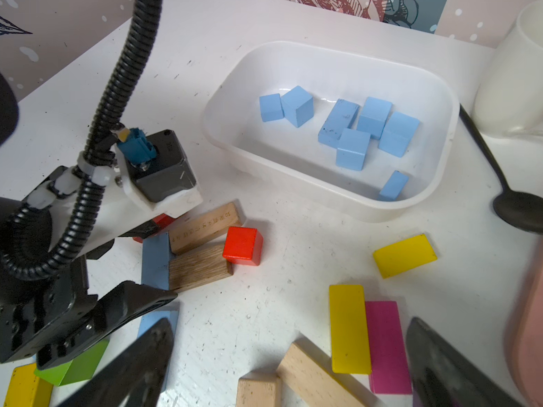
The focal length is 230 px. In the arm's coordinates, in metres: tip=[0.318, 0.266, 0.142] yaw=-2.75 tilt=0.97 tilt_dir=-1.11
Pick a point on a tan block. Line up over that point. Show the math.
Tan block: at (312, 376)
Spot straight below the gripper: (304, 333)
Error right in the picture ≈ 0.006 m
Error up in the picture ≈ -0.027 m
Picture right, in the arm's axes = (cos(yaw), sin(yaw)) = (cos(-2.75), sin(-2.75)) = (-0.924, -0.382)
Picture up, in the arm's axes = (-sin(yaw), cos(yaw)) = (0.382, -0.924)
Move = error right * picture right + error up * picture up = 0.006 * (-0.924, -0.382) + (-0.027) * (0.382, -0.924) = (-0.016, 0.023) m
Goal = tip + move = (0.318, 0.266) + (-0.016, 0.023) = (0.302, 0.289) m
Distance to move = sqrt((-0.016)^2 + 0.023^2) = 0.028 m
Lined up to begin with (within 0.02 m)? 0.028 >= 0.02, so no
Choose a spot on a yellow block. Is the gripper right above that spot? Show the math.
Yellow block: at (349, 329)
Spot straight below the gripper: (304, 333)
Error right in the picture ≈ 0.037 m
Error up in the picture ≈ 0.002 m
Picture right, in the arm's axes = (cos(yaw), sin(yaw)) = (cos(-2.75), sin(-2.75)) = (-0.924, -0.382)
Picture up, in the arm's axes = (-sin(yaw), cos(yaw)) = (0.382, -0.924)
Move = error right * picture right + error up * picture up = 0.037 * (-0.924, -0.382) + 0.002 * (0.382, -0.924) = (-0.033, -0.016) m
Goal = tip + move = (0.318, 0.266) + (-0.033, -0.016) = (0.285, 0.250) m
Distance to move = sqrt((-0.033)^2 + (-0.016)^2) = 0.037 m
Lined up (within 0.02 m)? 0.037 >= 0.02, so no
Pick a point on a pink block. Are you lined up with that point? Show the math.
Pink block: at (387, 347)
Spot straight below the gripper: (304, 333)
Error right in the picture ≈ 0.067 m
Error up in the picture ≈ -0.008 m
Picture right, in the arm's axes = (cos(yaw), sin(yaw)) = (cos(-2.75), sin(-2.75)) = (-0.924, -0.382)
Picture up, in the arm's axes = (-sin(yaw), cos(yaw)) = (0.382, -0.924)
Move = error right * picture right + error up * picture up = 0.067 * (-0.924, -0.382) + (-0.008) * (0.382, -0.924) = (-0.065, -0.018) m
Goal = tip + move = (0.318, 0.266) + (-0.065, -0.018) = (0.253, 0.248) m
Distance to move = sqrt((-0.065)^2 + (-0.018)^2) = 0.067 m
Lined up (within 0.02 m)? 0.067 >= 0.02, so no
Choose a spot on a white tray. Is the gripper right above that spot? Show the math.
White tray: at (276, 149)
Spot straight below the gripper: (304, 333)
Error right in the picture ≈ -0.033 m
Error up in the picture ≈ 0.193 m
Picture right, in the arm's axes = (cos(yaw), sin(yaw)) = (cos(-2.75), sin(-2.75)) = (-0.924, -0.382)
Picture up, in the arm's axes = (-sin(yaw), cos(yaw)) = (0.382, -0.924)
Move = error right * picture right + error up * picture up = -0.033 * (-0.924, -0.382) + 0.193 * (0.382, -0.924) = (0.104, -0.166) m
Goal = tip + move = (0.318, 0.266) + (0.104, -0.166) = (0.422, 0.100) m
Distance to move = sqrt(0.104^2 + (-0.166)^2) = 0.196 m
Lined up (within 0.02 m)? 0.196 >= 0.02, so no
